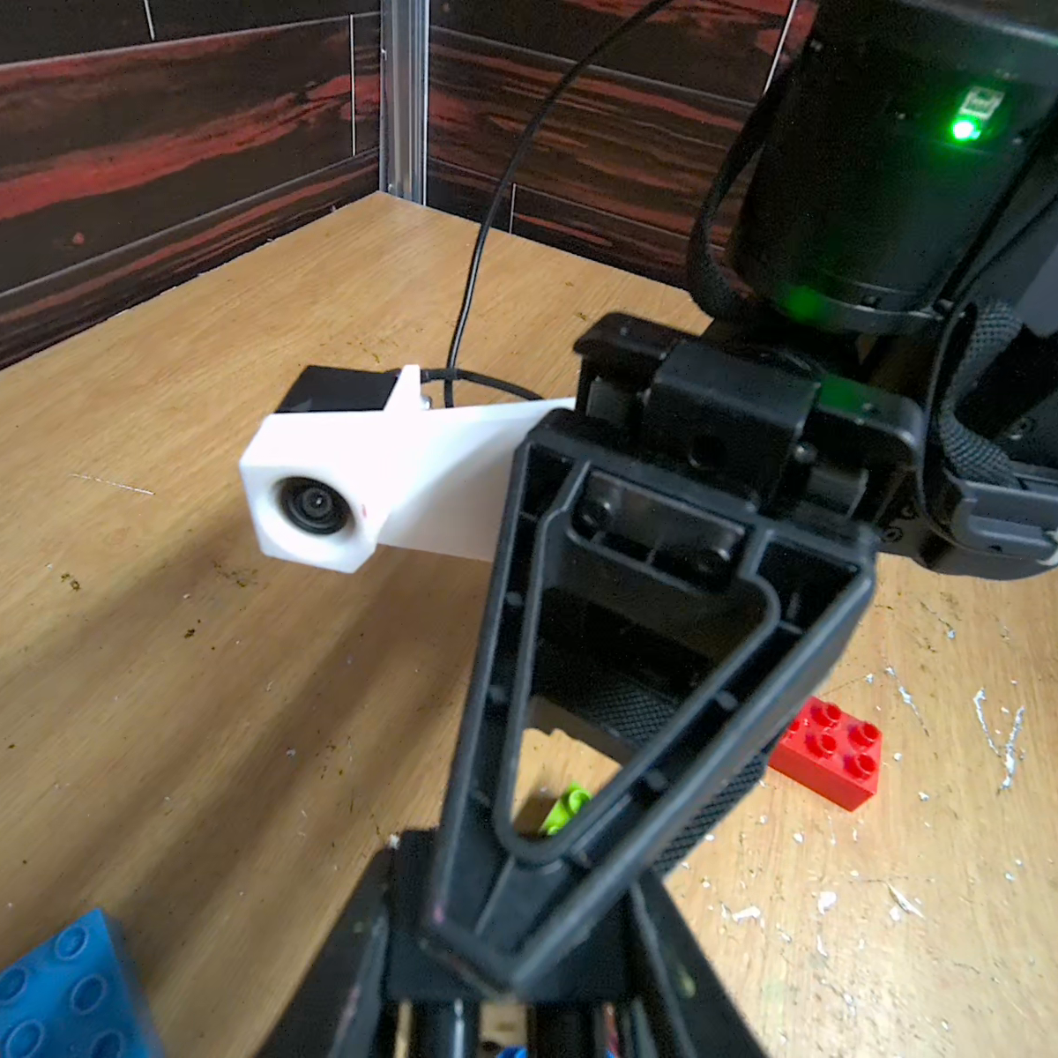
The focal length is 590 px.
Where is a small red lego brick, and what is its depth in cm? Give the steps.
Pixel: (830, 747)
Opposite edges: (814, 790), (855, 717)
Apparent size = √((855 − 814)² + (790 − 717)²) = 84 px
Real size ≈ 3.6 cm
Distance = focal length × real size / apparent size = 590 × 3.6 / 84 = 25.3 cm
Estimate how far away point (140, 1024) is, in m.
0.17
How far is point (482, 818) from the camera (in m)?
0.09
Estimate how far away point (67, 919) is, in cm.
20.4
